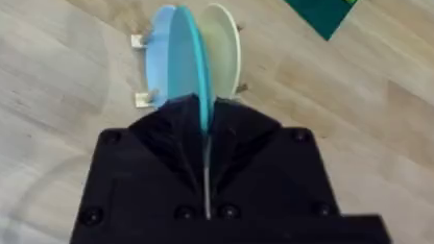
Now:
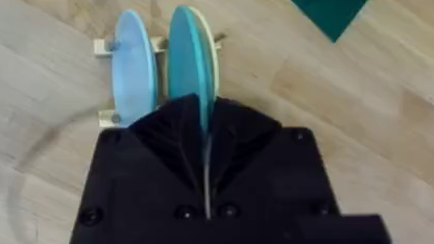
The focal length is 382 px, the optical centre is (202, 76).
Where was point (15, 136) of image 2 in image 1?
[66, 115]
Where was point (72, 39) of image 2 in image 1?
[112, 35]
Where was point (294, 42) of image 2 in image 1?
[294, 40]
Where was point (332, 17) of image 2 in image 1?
[324, 19]
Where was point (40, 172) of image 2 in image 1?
[86, 147]
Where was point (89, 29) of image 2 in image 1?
[125, 28]
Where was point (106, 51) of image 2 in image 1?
[141, 44]
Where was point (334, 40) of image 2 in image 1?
[326, 38]
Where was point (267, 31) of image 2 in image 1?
[271, 31]
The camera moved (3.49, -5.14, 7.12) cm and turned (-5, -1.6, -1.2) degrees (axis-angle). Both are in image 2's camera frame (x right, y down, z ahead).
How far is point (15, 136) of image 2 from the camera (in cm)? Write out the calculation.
In image 1: (66, 115)
Lens distortion: small
Without the rotation = (66, 115) rotated by (5, 1.6, 1.2) degrees = (78, 79)
Shift in x = 78 - 15 = 63 px
Pixels from centre = 78 - 202 = -124 px
Depth = (focal length × move right - pixels from centre × move ahead) / shift = (382 × 3.49 - (-124) × 7.12) / 63 = (1333.18 - (-882.88)) / 63 = 2216.06 / 63 = 35.2 cm
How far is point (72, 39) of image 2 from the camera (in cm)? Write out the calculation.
In image 1: (112, 35)
Lens distortion: small
Without the rotation = (112, 35) rotated by (5, 1.6, 1.2) degrees = (123, -1)
Shift in x = 123 - 72 = 51 px
Pixels from centre = 123 - 202 = -79 px
Depth = (focal length × move right - pixels from centre × move ahead) / shift = (382 × 3.49 - (-79) × 7.12) / 51 = (1333.18 - (-562.48)) / 51 = 1895.66 / 51 = 37.2 cm
